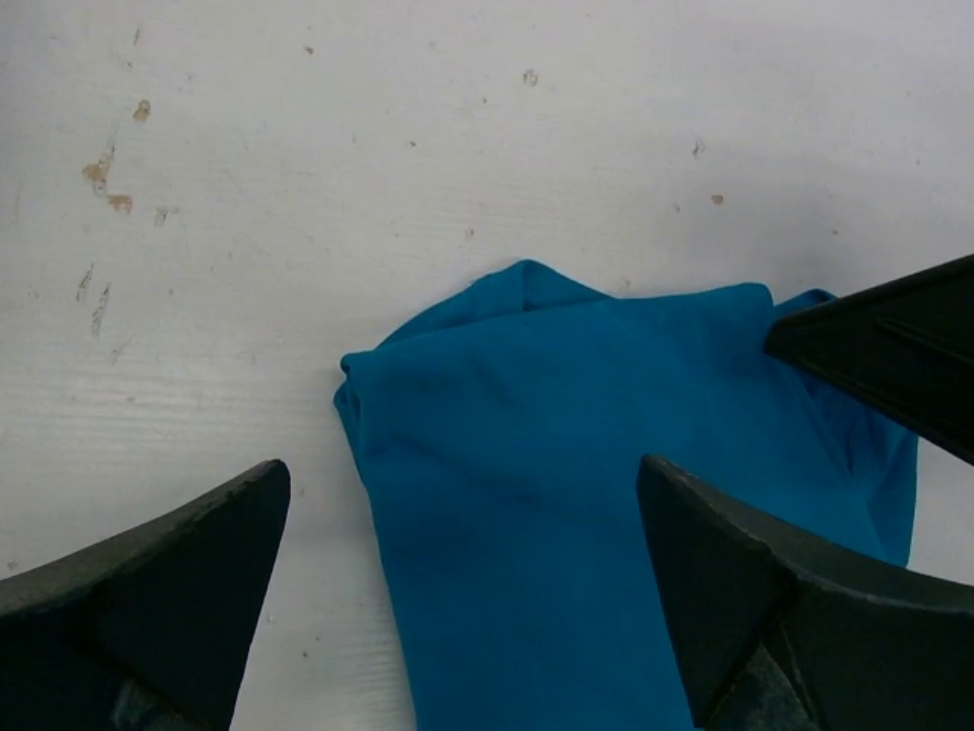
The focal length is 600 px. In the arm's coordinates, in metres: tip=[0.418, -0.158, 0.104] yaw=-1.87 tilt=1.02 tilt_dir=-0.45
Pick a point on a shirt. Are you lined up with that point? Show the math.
Shirt: pixel (609, 503)
Spot straight below the gripper: (424, 468)
Offset right in the picture ≈ 0.074 m
Offset up in the picture ≈ -0.013 m
Picture right, in the arm's axes = (cos(yaw), sin(yaw)) = (cos(-1.87), sin(-1.87)) = (-0.295, -0.956)
Picture up, in the arm's axes = (-sin(yaw), cos(yaw)) = (0.956, -0.295)
Move = offset right × picture right + offset up × picture up = 0.074 × (-0.295, -0.956) + (-0.013) × (0.956, -0.295) = (-0.034, -0.067) m
Target = tip + move = (0.418, -0.158) + (-0.034, -0.067) = (0.384, -0.225) m
Length of the move = √((-0.034)² + (-0.067)²) = 0.075 m
Lined up (within 0.02 m)? 0.075 ≥ 0.02, so no
